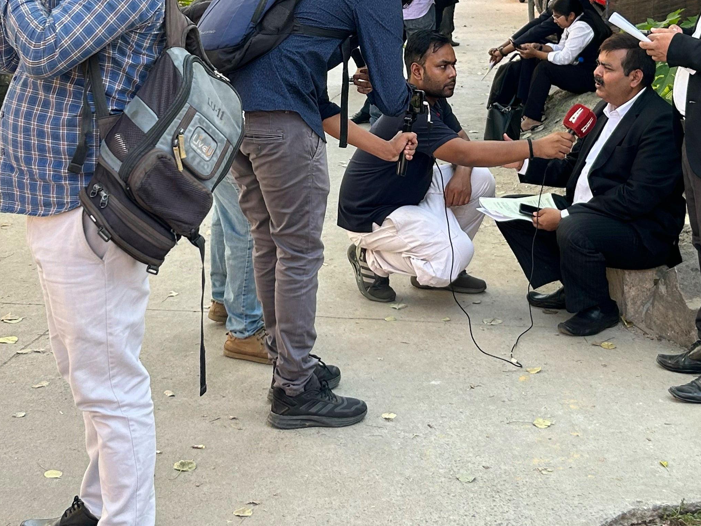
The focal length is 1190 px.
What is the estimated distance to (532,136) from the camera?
7755 mm

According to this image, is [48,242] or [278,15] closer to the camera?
[48,242]

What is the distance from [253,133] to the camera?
4.08m

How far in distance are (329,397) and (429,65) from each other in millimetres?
1631

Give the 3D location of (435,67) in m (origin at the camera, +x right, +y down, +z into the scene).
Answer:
(0.37, -0.86, 5.20)

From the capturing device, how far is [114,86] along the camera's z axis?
2.95 meters

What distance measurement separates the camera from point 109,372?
3044 mm

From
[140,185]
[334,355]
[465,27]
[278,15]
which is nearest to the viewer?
[140,185]

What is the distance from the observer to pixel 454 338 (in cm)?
529

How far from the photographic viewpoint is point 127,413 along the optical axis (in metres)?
3.09

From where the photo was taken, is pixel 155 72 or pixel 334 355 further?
pixel 334 355

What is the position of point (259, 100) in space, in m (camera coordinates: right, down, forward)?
(-0.31, -0.55, 4.03)

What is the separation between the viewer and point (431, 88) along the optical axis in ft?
17.2

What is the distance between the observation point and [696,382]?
455cm

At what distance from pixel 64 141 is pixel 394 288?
3.26m

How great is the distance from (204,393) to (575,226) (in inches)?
85.3

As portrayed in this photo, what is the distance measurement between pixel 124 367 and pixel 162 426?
1359mm

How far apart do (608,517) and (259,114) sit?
5.70 feet

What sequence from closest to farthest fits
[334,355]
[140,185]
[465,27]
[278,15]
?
[140,185]
[278,15]
[334,355]
[465,27]

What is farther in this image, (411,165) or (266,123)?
(411,165)

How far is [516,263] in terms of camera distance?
6.44 m

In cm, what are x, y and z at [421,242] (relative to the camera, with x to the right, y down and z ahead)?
(33, -9, 553)

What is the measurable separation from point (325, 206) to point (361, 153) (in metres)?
1.28
